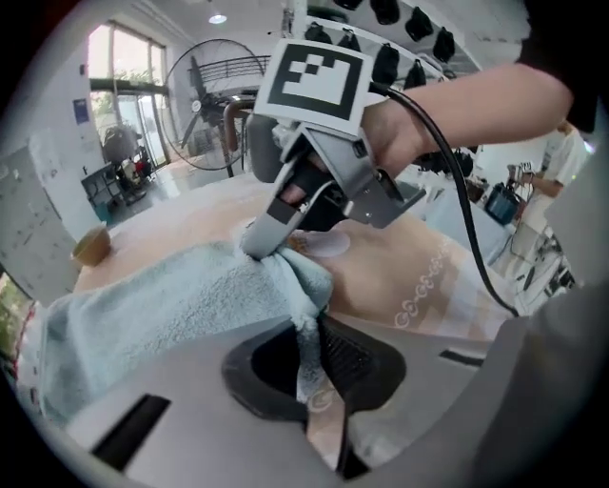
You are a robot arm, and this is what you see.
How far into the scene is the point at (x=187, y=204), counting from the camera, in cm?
27
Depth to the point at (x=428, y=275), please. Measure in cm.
15
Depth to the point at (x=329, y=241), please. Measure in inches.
8
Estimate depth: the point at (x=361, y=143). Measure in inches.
3
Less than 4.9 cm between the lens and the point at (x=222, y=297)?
No.
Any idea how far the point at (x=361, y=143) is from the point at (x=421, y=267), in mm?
178
